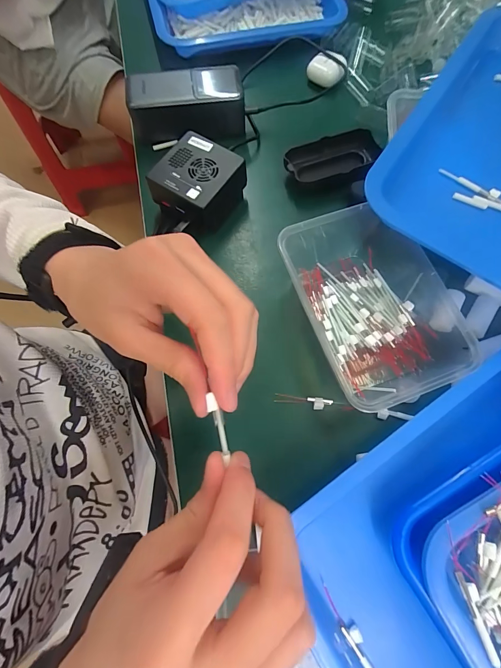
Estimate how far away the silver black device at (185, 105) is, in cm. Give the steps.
Opposite edges: (128, 111), (244, 100)
Real size ≈ 13.6 cm
Size in pixels = √((244 − 128)² + (111 − 100)²) = 117 px
Focal length ≈ 330 px
Depth = focal length × real size / size in pixels = 330 × 13.6 / 117 = 38.4 cm
